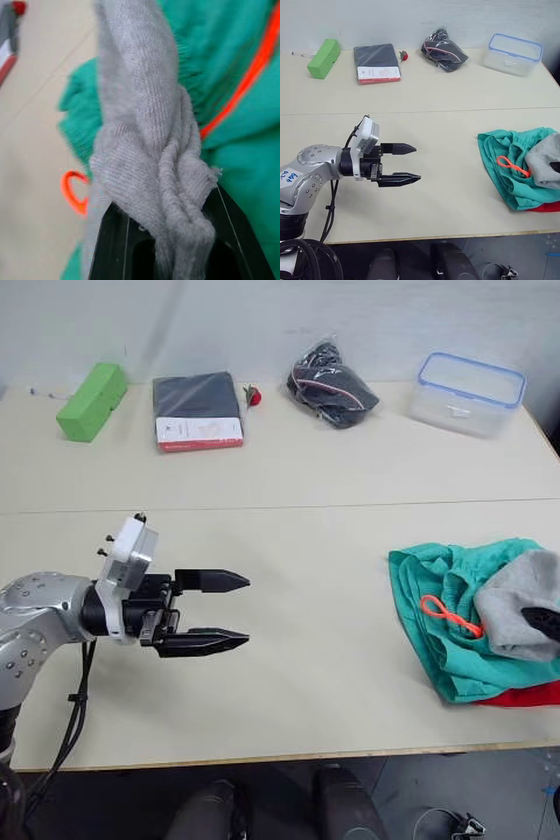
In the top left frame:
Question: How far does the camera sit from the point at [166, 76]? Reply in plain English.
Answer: The distance between the lens and the point at [166, 76] is 0.076 metres.

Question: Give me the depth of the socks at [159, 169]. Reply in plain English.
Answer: The range from the camera to the socks at [159, 169] is 0.065 metres.

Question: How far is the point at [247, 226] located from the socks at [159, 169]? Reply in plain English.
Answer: A string stretched from the point at [247, 226] to the socks at [159, 169] would measure 0.029 metres.

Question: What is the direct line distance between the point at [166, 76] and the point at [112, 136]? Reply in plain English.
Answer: The straight-line distance between the point at [166, 76] and the point at [112, 136] is 0.027 metres.

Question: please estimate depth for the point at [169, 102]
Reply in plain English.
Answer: The camera sees the point at [169, 102] at a depth of 0.074 metres.

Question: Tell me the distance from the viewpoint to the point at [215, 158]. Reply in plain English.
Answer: The point at [215, 158] appears at a camera distance of 0.092 metres.

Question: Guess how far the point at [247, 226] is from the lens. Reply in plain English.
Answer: From the viewpoint of this photo, the point at [247, 226] is 0.061 metres away.

